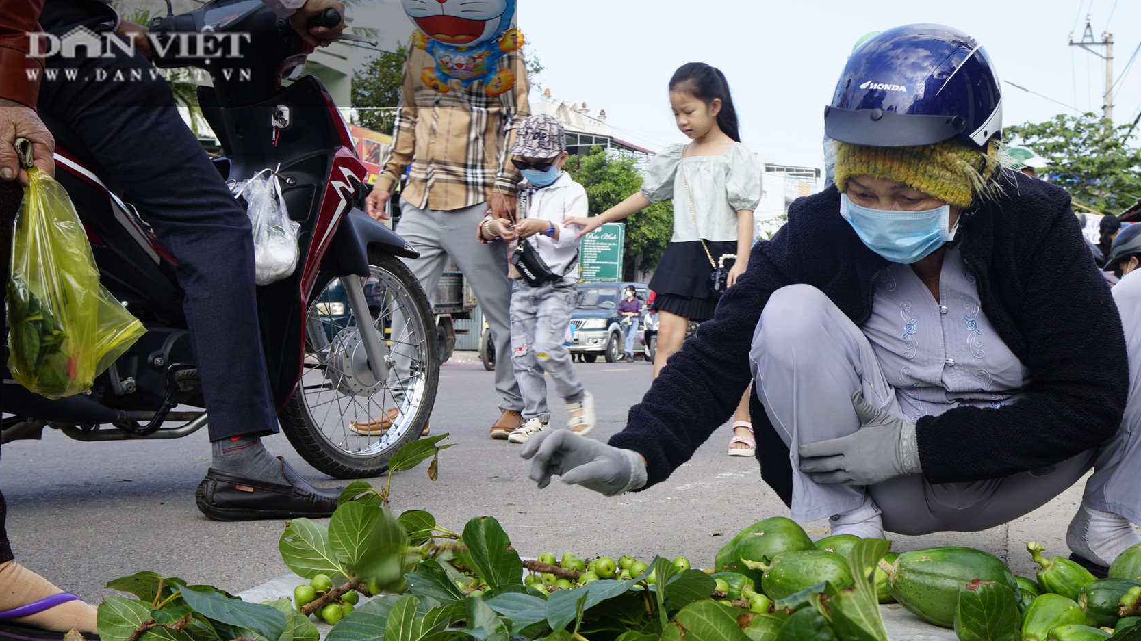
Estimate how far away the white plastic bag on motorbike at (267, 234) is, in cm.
325.4
